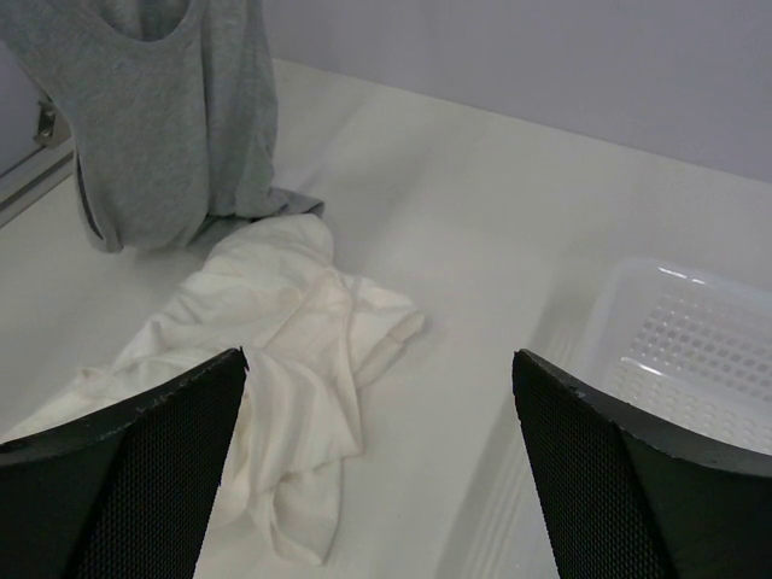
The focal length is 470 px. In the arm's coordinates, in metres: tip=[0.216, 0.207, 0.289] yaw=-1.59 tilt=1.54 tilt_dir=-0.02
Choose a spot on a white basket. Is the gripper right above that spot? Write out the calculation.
White basket: pixel (677, 343)
Where the gripper would land: (387, 538)
Offset right in the image: about 0.259 m
Offset up in the image: about 0.144 m
Image right, in the arm's axes = (cos(yaw), sin(yaw)) = (cos(-1.59), sin(-1.59)) = (-0.019, -1.000)
Image up, in the arm's axes = (-sin(yaw), cos(yaw)) = (1.000, -0.019)
Move = offset right * image right + offset up * image up = 0.259 * (-0.019, -1.000) + 0.144 * (1.000, -0.019) = (0.139, -0.262) m
New position = tip + move = (0.216, 0.207) + (0.139, -0.262) = (0.355, -0.055) m
Length of the move = sqrt(0.139^2 + (-0.262)^2) = 0.297 m
Lined up (within 0.02 m)? 0.297 >= 0.02, so no
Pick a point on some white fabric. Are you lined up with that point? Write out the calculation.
White fabric: pixel (317, 331)
Where the gripper would land: (387, 538)
Offset right in the image: about -0.062 m
Offset up in the image: about 0.166 m
Image right, in the arm's axes = (cos(yaw), sin(yaw)) = (cos(-1.59), sin(-1.59)) = (-0.019, -1.000)
Image up, in the arm's axes = (-sin(yaw), cos(yaw)) = (1.000, -0.019)
Move = offset right * image right + offset up * image up = -0.062 * (-0.019, -1.000) + 0.166 * (1.000, -0.019) = (0.167, 0.059) m
New position = tip + move = (0.216, 0.207) + (0.167, 0.059) = (0.383, 0.266) m
Length of the move = sqrt(0.167^2 + 0.059^2) = 0.177 m
Lined up (within 0.02 m)? 0.177 >= 0.02, so no
